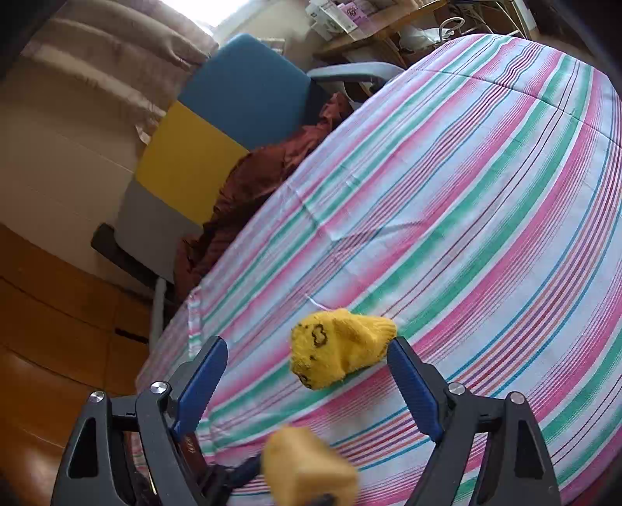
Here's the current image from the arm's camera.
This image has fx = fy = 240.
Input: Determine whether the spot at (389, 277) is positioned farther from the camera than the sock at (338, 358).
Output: Yes.
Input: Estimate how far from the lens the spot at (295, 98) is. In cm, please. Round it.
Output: Approximately 71 centimeters.
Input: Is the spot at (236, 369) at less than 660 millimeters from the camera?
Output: Yes.
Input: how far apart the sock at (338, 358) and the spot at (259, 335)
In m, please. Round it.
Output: Approximately 0.17 meters.
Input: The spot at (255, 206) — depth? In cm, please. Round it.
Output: Approximately 48 centimeters.
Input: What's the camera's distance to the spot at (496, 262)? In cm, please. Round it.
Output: Approximately 14 centimeters.
